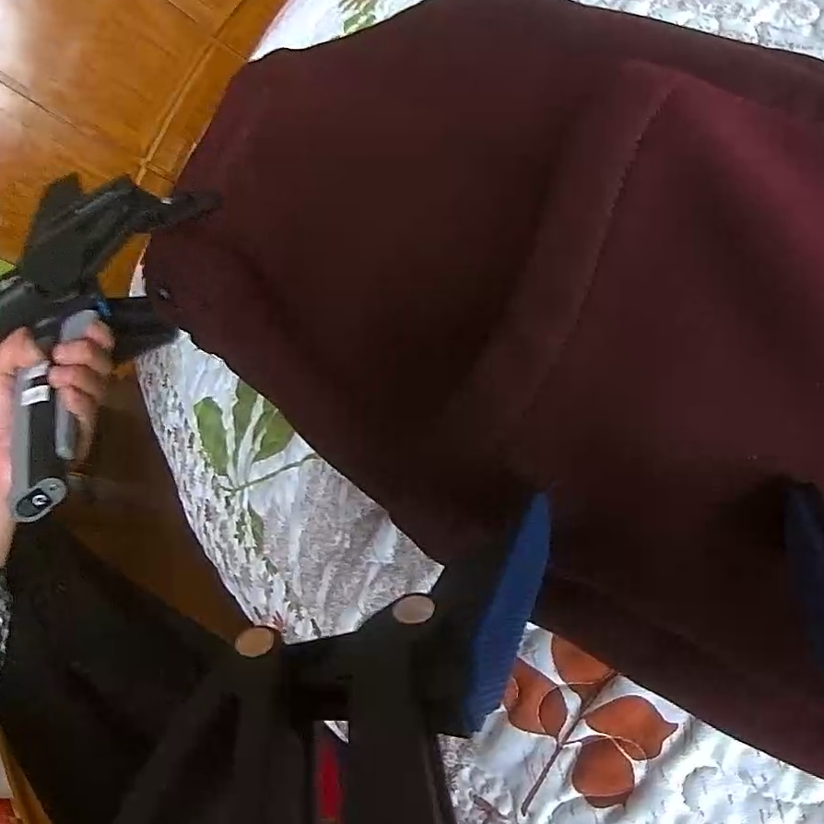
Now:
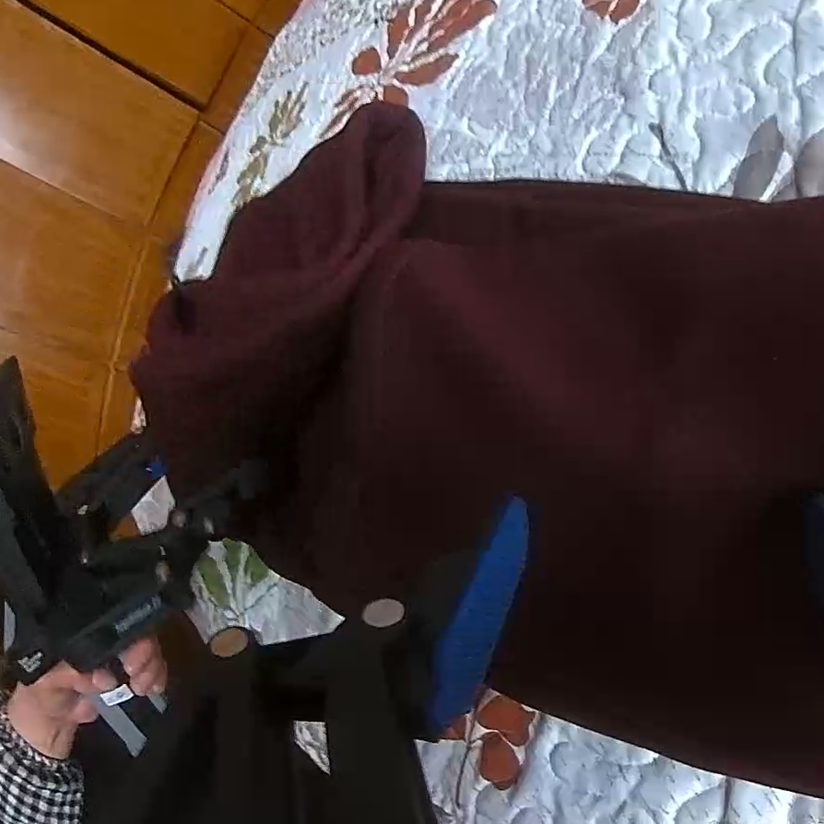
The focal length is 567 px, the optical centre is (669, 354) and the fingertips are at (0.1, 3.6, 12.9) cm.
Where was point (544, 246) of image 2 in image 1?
out of view
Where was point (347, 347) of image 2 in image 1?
[559, 169]
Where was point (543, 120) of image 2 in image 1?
out of view
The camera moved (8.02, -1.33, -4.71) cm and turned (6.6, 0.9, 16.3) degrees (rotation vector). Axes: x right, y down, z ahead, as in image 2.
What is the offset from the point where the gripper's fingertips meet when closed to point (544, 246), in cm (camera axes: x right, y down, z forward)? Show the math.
Match in image 1: out of view, so can't triangulate
Estimated depth ≈ 17.5 cm
Right of the camera ≈ -4.0 cm
Down from the camera ≈ -3.4 cm
Offset = (right, down, depth) - fingertips = (-4.0, -3.4, 17.5) - (0.1, 3.6, 12.9) = (-4.1, -7.0, 4.6) cm
Between the fingers? no
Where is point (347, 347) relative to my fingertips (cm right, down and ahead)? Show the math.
Match in image 1: (559, 169)
Lens distortion: too large to triangulate
Estimated depth ≈ 18.2 cm
Right of the camera ≈ -11.7 cm
Down from the camera ≈ -0.3 cm
Offset = (right, down, depth) - fingertips = (-11.7, -0.3, 18.2) - (0.1, 3.6, 12.9) = (-11.8, -3.9, 5.3) cm
Between the fingers? no
